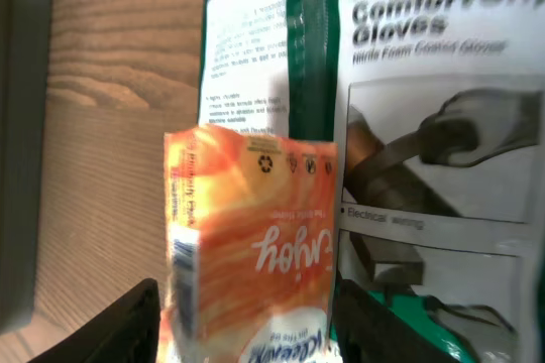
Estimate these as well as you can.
### Tell me how far into the scene the package located at (251, 183) sits, measured from the camera. No need to be exact. Answer in a sentence.
That's 3 in.

